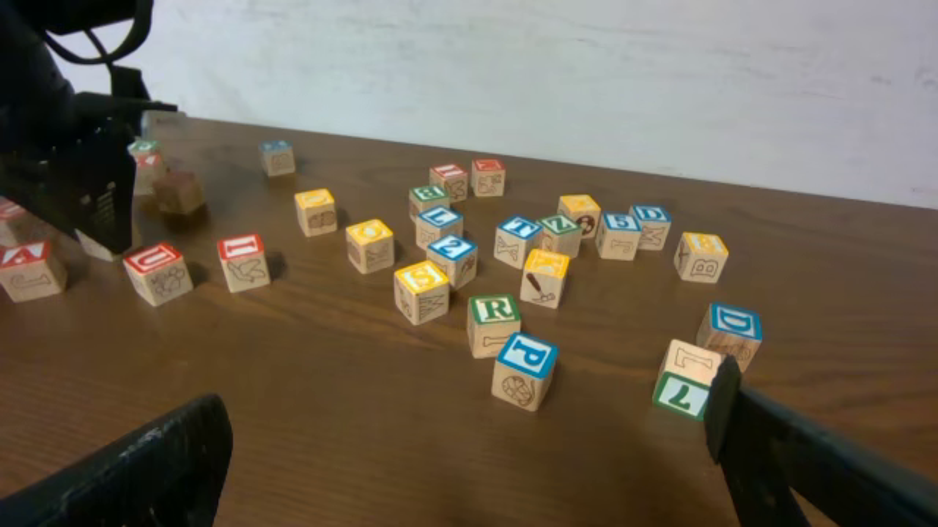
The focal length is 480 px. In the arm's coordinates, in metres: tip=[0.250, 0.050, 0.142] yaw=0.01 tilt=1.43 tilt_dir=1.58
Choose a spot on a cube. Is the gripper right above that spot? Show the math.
Cube: pixel (525, 359)
Where the gripper would land: below the picture
Offset right in the picture: about 0.038 m
Offset up in the picture: about 0.143 m
Picture right, in the arm's axes = (cos(yaw), sin(yaw)) = (cos(0.01), sin(0.01)) = (1.000, 0.010)
Picture up, in the arm's axes = (-sin(yaw), cos(yaw)) = (-0.010, 1.000)
Move = offset right * picture right + offset up * picture up = 0.038 * (1.000, 0.010) + 0.143 * (-0.010, 1.000) = (0.037, 0.143) m
Goal = tip + move = (0.250, 0.050) + (0.037, 0.143) = (0.287, 0.193) m
Distance to move = sqrt(0.037^2 + 0.143^2) = 0.148 m
Lined up (within 0.02 m)? 0.148 >= 0.02, so no
